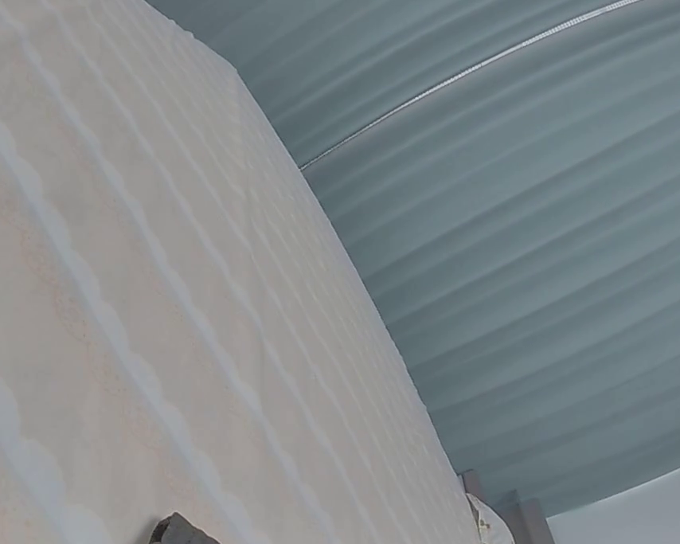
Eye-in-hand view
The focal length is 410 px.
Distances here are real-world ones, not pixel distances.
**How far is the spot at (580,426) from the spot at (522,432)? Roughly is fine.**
Approx. 0.2 m.

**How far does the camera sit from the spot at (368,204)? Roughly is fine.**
Approx. 1.4 m.

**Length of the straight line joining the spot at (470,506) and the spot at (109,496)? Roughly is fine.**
Approx. 1.4 m.

